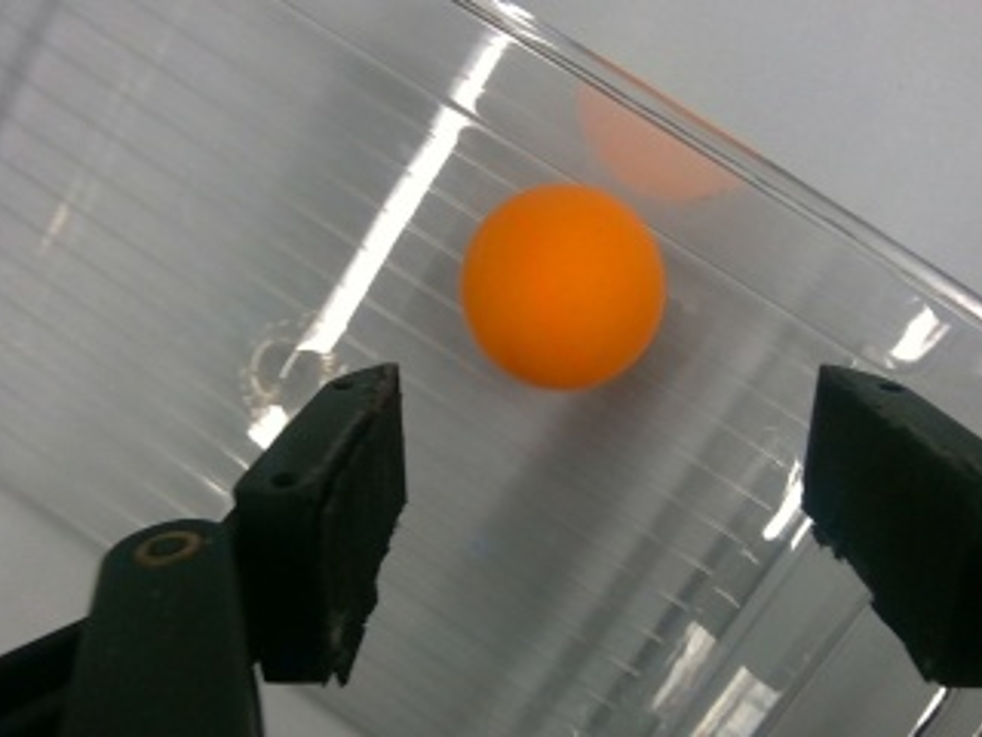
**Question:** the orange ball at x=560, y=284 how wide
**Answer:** 4.0 centimeters

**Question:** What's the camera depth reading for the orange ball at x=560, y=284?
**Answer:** 12.2 centimeters

